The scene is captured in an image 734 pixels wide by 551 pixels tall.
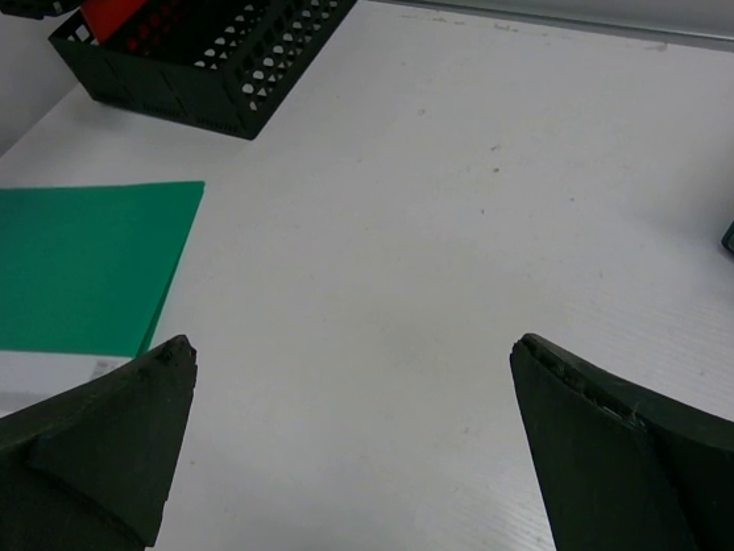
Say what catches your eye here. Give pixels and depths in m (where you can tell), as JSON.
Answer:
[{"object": "rack", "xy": [232, 40]}, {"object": "desk", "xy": [459, 144], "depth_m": 0.480}]

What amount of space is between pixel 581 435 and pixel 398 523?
0.256 metres

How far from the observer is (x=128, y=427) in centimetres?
10.5

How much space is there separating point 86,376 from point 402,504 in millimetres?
276

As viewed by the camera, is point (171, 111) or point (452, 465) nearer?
point (452, 465)

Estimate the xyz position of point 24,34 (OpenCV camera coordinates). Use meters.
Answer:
(-0.458, -0.321, 0.671)

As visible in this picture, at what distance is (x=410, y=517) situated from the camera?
328 mm

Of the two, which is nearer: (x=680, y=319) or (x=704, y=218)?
(x=680, y=319)

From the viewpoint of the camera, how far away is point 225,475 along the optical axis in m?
0.363

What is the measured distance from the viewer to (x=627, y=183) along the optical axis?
42.3 centimetres

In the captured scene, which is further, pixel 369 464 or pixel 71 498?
pixel 369 464

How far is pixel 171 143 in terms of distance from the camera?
1.853 ft

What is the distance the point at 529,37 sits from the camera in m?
0.539

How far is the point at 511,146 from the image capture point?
1.532 feet

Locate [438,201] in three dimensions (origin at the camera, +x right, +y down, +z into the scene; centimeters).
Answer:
(6.2, -6.5, 45.1)

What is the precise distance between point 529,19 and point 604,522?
0.591 m

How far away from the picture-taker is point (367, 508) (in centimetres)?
33.5

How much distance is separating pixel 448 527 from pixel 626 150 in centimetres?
33.4
